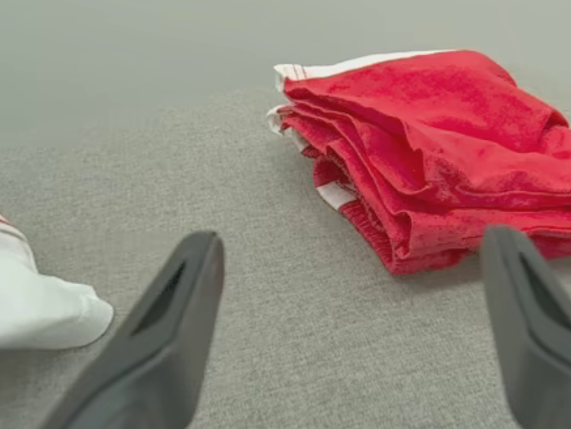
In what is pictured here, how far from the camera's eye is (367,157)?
285mm

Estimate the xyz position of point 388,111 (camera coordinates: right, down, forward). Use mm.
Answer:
(46, -45, 279)

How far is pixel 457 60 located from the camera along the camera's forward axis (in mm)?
366

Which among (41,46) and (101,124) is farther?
(41,46)

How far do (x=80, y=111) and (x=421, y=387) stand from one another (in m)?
0.664

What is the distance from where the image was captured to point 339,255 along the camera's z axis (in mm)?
304

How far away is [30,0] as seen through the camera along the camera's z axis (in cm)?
72.5

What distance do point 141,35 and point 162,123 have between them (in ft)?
1.197

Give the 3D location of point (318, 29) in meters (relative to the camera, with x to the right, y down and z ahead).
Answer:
(0.044, -0.236, 0.819)

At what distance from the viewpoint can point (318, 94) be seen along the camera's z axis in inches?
12.73

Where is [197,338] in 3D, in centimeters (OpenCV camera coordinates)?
(-1.2, 1.8, 9.5)

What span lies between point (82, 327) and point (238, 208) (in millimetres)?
108

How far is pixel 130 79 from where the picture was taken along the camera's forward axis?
2.615ft

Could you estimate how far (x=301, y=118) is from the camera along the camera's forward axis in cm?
33.4

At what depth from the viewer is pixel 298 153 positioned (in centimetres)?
38.9

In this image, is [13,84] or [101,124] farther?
[13,84]

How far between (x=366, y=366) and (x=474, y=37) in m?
0.737

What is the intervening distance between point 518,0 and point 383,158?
0.702 metres

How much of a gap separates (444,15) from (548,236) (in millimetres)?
645

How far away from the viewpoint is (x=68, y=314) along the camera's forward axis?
0.842ft
